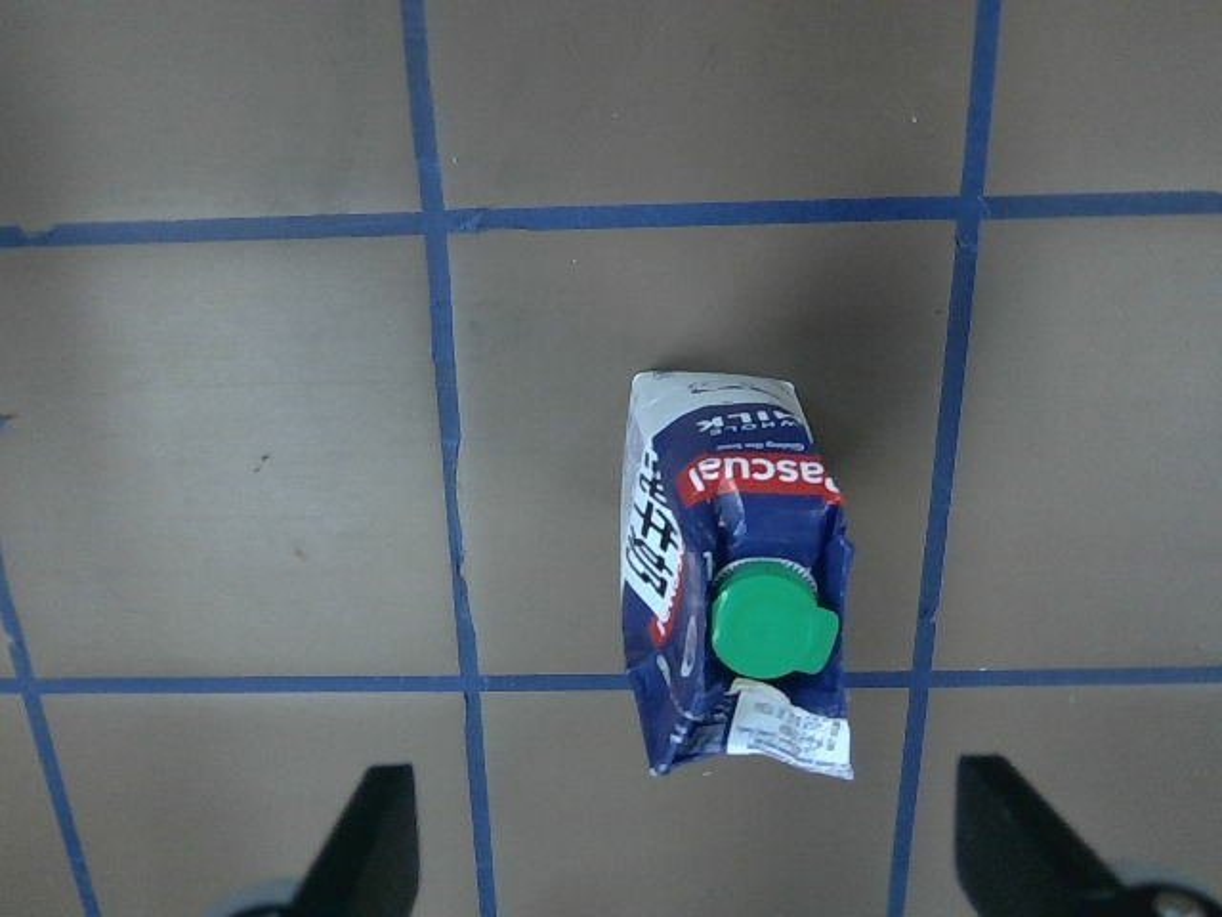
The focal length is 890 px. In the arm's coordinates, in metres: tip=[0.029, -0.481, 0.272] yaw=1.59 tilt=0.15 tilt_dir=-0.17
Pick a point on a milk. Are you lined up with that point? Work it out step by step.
Milk: pixel (737, 574)
Spot straight below the gripper: (661, 512)
Gap right in the picture ≈ 0.019 m
Gap up in the picture ≈ 0.002 m
Picture right, in the arm's axes = (cos(yaw), sin(yaw)) = (cos(1.59), sin(1.59)) = (-0.019, 1.000)
Picture up, in the arm's axes = (-sin(yaw), cos(yaw)) = (-1.000, -0.019)
Move = gap right × picture right + gap up × picture up = 0.019 × (-0.019, 1.000) + 0.002 × (-1.000, -0.019) = (-0.002, 0.019) m
Goal = tip + move = (0.029, -0.481) + (-0.002, 0.019) = (0.027, -0.462) m
Length of the move = √((-0.002)² + 0.019²) = 0.019 m
Lined up (within 0.02 m)? 0.019 < 0.02, so yes
